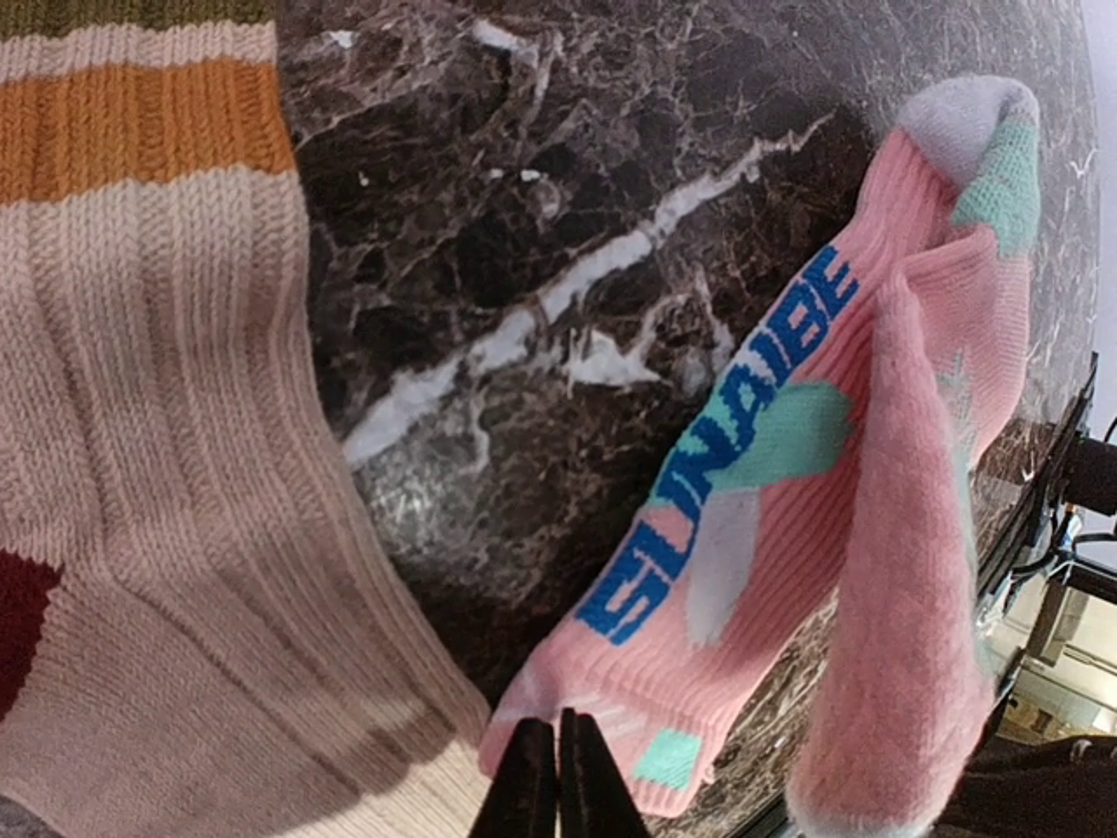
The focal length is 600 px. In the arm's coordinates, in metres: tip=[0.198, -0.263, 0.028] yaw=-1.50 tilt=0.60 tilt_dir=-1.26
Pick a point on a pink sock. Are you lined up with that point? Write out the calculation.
Pink sock: pixel (730, 554)
Spot straight below the gripper: (506, 684)
Offset right in the image ~ 0.043 m
Offset up in the image ~ 0.022 m
Image right, in the arm's axes = (cos(yaw), sin(yaw)) = (cos(-1.50), sin(-1.50)) = (0.071, -0.997)
Image up, in the arm's axes = (-sin(yaw), cos(yaw)) = (0.997, 0.071)
Move = offset right * image right + offset up * image up = 0.043 * (0.071, -0.997) + 0.022 * (0.997, 0.071) = (0.025, -0.041) m
Goal = tip + move = (0.198, -0.263) + (0.025, -0.041) = (0.223, -0.304) m
Distance to move = sqrt(0.025**2 + (-0.041)**2) = 0.048 m
Lined up (within 0.02 m)? 0.048 >= 0.02, so no
